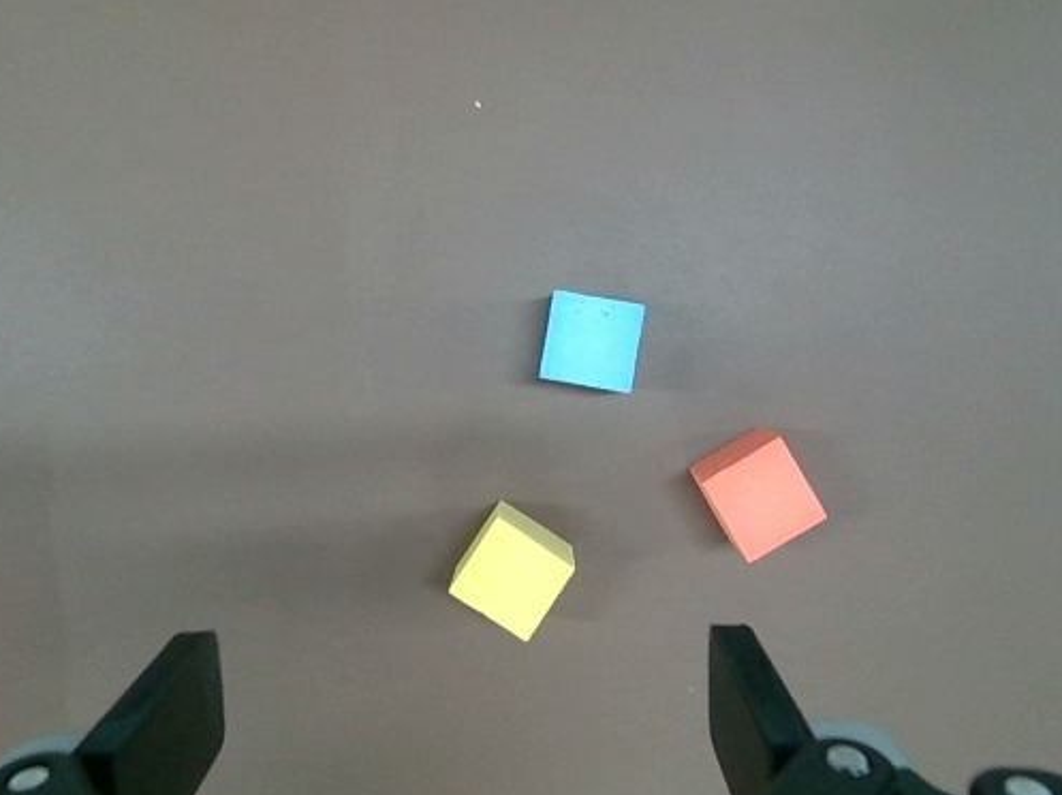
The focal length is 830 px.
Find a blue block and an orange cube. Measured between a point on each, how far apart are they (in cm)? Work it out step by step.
Blue block: pixel (592, 336), depth ≈ 54.2 cm
Orange cube: pixel (763, 503), depth ≈ 54.7 cm
Difference across the image ≈ 15.9 cm
Depth difference = 54.7 − 54.2 = 0.5 cm
Straight-line distance = √(difference across the image² + depth difference²) = √(15.9² + 0.5²) = 15.9 cm
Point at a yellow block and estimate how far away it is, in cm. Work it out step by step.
Pixel: (518, 567)
Opposite edges: (485, 614), (541, 528)
Apparent size = √((541 − 485)² + (614 − 528)²) = 103 px
Real size ≈ 6.7 cm
Distance from the camera = focal length × real size / apparent size = 830 × 6.7 / 103 = 54.0 cm
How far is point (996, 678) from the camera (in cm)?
59.6
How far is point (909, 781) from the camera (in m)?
0.104
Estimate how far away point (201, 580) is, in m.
0.607
